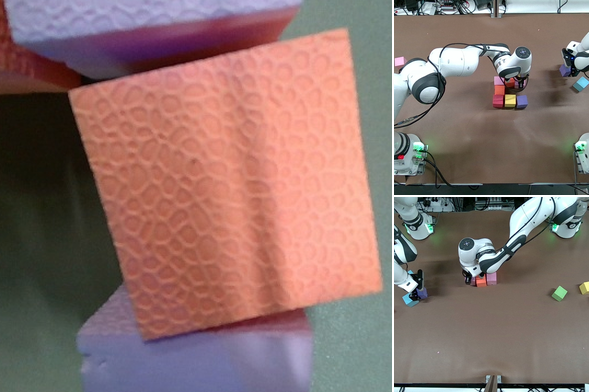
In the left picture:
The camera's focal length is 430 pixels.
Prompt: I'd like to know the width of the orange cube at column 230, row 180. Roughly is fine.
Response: The orange cube at column 230, row 180 has a width of 57 millimeters.

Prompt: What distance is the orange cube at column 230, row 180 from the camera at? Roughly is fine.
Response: The distance between the lens and the orange cube at column 230, row 180 is 91 millimeters.

